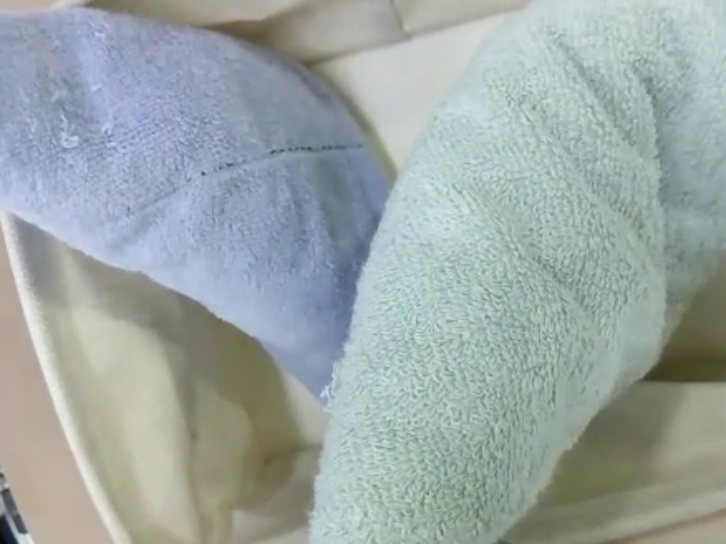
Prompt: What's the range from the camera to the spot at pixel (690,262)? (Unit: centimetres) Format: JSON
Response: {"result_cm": 15.5}

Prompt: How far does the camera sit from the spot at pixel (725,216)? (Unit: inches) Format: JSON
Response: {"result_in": 5.7}

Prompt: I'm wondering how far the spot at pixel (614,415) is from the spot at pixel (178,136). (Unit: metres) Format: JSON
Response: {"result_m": 0.173}

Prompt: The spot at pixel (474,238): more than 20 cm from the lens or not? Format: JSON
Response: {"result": false}

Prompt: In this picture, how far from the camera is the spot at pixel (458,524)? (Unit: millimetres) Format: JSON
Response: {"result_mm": 92}

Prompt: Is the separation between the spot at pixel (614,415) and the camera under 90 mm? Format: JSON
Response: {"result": false}

